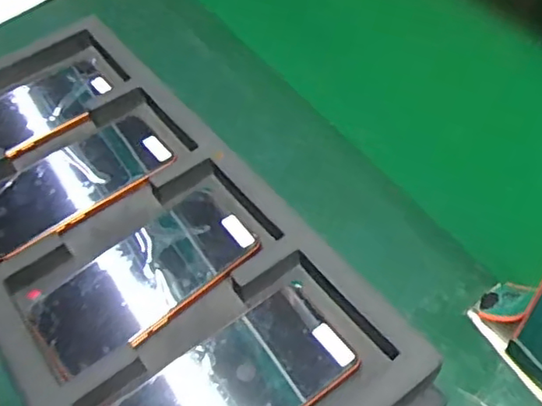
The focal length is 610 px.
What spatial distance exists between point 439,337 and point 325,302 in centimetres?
11.5

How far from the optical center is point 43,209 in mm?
493

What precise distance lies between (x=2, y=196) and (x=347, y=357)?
0.319 m

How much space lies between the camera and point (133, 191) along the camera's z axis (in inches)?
19.77

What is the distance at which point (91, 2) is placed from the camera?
819mm

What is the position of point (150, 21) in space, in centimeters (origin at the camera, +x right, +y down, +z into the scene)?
(-16.0, -24.2, 80.2)

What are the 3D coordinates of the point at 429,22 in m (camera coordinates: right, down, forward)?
(0.308, -0.351, 1.184)

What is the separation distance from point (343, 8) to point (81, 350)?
1.006 metres

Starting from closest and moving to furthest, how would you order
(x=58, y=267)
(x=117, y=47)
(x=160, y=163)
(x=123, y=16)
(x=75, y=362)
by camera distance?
(x=75, y=362) < (x=58, y=267) < (x=160, y=163) < (x=117, y=47) < (x=123, y=16)

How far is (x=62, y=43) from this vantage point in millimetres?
619

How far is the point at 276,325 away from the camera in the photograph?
410 mm

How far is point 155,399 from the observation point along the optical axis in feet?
1.260

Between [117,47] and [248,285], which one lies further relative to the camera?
[117,47]

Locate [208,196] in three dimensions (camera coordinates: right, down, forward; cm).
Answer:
(-5.1, -0.5, 49.3)

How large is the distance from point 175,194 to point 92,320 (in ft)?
0.407

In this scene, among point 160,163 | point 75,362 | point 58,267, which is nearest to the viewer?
point 75,362

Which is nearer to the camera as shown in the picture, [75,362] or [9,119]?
[75,362]

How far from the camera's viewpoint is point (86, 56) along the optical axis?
2.021 ft

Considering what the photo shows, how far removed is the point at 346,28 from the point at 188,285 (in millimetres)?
881

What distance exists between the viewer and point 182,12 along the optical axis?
817mm

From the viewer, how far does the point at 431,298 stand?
497 millimetres

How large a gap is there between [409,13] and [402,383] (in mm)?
972

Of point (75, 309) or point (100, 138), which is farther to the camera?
point (100, 138)
